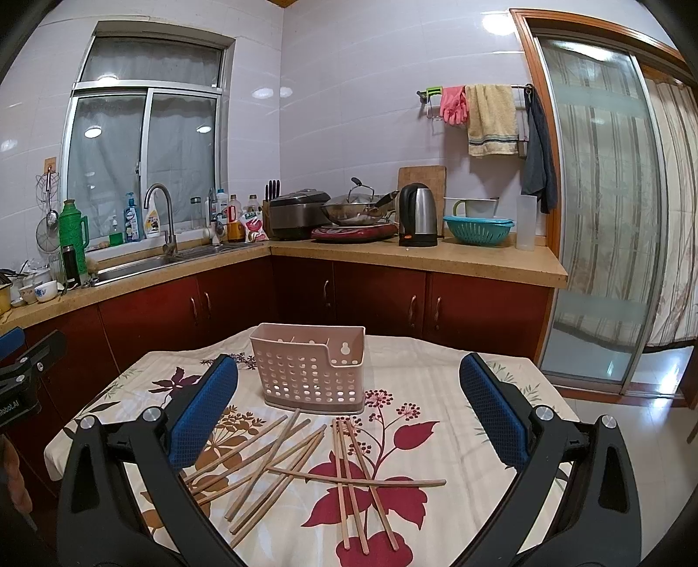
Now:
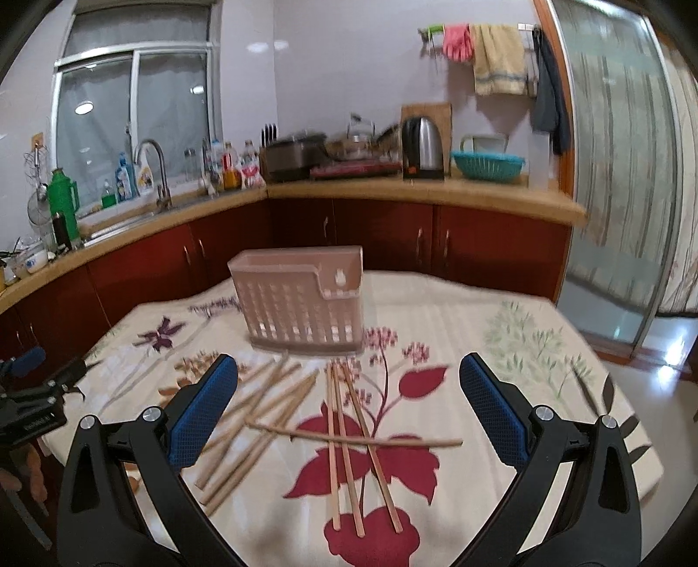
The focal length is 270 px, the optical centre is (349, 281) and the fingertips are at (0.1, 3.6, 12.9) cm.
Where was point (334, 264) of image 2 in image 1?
[341, 339]
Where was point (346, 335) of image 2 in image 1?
[349, 397]
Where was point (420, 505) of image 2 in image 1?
[412, 530]
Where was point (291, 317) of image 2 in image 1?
[302, 381]
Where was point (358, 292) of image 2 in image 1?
[360, 362]
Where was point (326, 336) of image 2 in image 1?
[332, 397]
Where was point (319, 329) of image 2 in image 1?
[327, 391]
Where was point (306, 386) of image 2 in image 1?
[316, 438]
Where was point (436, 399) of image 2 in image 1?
[424, 449]
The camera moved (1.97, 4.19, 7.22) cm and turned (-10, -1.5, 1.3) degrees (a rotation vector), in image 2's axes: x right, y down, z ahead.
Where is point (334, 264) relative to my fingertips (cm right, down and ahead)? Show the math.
In image 1: (341, 339)
Lens distortion: small
Without the rotation = (341, 339) rotated by (10, 1.5, -1.3) degrees = (349, 291)
Disparity in y = 291 - 264 = 27 px
Pixels from centre = 291 - 281 = 10 px
Depth = (focal length * move down - pixels from centre * move ahead) / disparity = (270 * 4.19 - 10 * 7.22) / 27 = (1131.3 - 72.2) / 27 = 1059.1 / 27 = 39.2 cm
Right of the camera = (x - centre x) * depth / focal length = (334 - 349) * 39.2 / 270 = -2.2 cm
Down from the camera = (y - centre y) * depth / focal length = (264 - 281) * 39.2 / 270 = -2.5 cm
From the fingertips = (right, down, depth) - fingertips = (-2.2, -2.5, 39.2) - (0.1, 3.6, 12.9) = (-2.3, -6.1, 26.3) cm
Would closing now pinch that exact spot? no
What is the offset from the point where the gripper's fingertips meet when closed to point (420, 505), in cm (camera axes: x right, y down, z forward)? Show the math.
In image 1: (412, 530)
Lens distortion: too large to triangulate
Estimated depth ≈ 17.9 cm
Right of the camera ≈ 6.7 cm
Down from the camera ≈ 21.0 cm
From the fingertips = (right, down, depth) - fingertips = (6.7, 21.0, 17.9) - (0.1, 3.6, 12.9) = (6.6, 17.4, 5.0) cm
Would closing now pinch that exact spot? no
